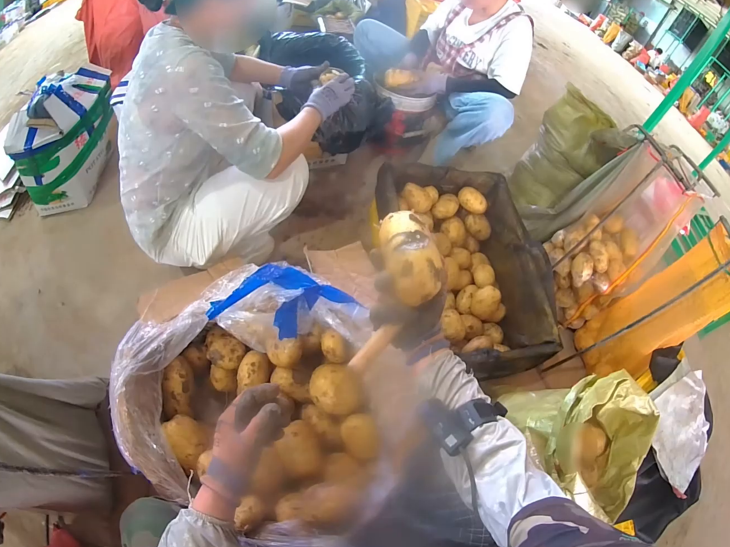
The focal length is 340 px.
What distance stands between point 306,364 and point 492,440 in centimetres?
40.1

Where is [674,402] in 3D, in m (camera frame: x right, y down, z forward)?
(0.886, 0.379, 0.635)

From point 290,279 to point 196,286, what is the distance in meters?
0.32

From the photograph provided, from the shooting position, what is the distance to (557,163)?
105.0cm

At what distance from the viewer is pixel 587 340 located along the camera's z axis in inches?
38.86

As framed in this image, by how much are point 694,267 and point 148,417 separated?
1977 mm

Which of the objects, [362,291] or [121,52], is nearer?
[362,291]

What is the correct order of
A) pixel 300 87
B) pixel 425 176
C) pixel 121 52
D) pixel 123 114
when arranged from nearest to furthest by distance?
pixel 123 114, pixel 300 87, pixel 425 176, pixel 121 52

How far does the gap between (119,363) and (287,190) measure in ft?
1.55

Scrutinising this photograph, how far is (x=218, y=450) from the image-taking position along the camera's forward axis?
1.105 feet

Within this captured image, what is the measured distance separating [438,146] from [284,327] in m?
1.02

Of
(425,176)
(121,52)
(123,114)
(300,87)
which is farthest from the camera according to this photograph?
(121,52)

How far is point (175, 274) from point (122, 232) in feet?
0.83

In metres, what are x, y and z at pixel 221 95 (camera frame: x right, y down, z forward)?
(-0.258, -0.307, 0.500)

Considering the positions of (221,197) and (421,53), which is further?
(421,53)

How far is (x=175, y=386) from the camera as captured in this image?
55.1cm

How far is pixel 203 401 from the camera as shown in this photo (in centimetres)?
63.9

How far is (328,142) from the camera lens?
962 mm

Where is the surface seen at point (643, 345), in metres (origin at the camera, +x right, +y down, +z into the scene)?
(0.987, 0.255, 0.903)

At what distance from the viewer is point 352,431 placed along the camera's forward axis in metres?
0.54

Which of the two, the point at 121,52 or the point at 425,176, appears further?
the point at 121,52

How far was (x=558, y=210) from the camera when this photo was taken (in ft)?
3.26

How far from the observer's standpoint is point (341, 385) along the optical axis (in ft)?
1.78
